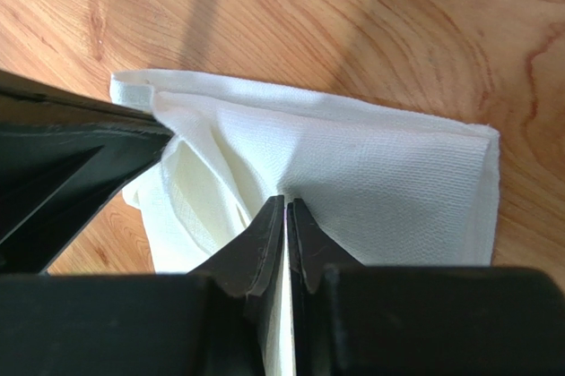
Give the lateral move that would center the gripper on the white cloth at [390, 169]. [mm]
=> Right: 31 mm.
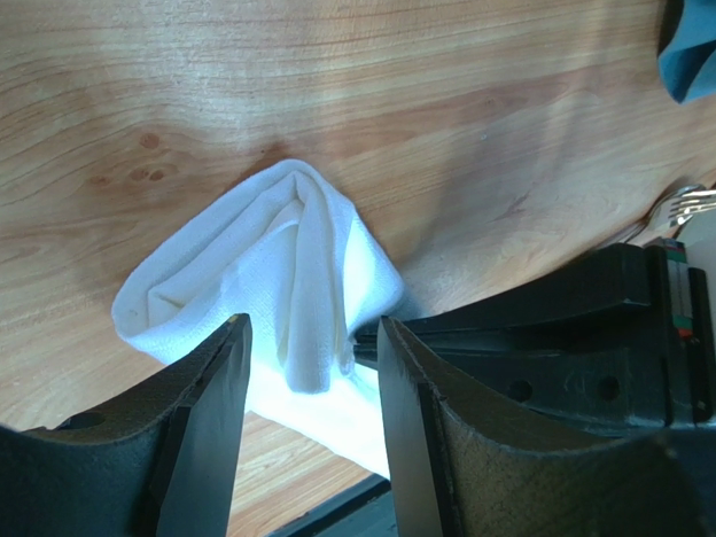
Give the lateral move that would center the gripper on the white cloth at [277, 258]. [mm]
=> Left: 13 mm.
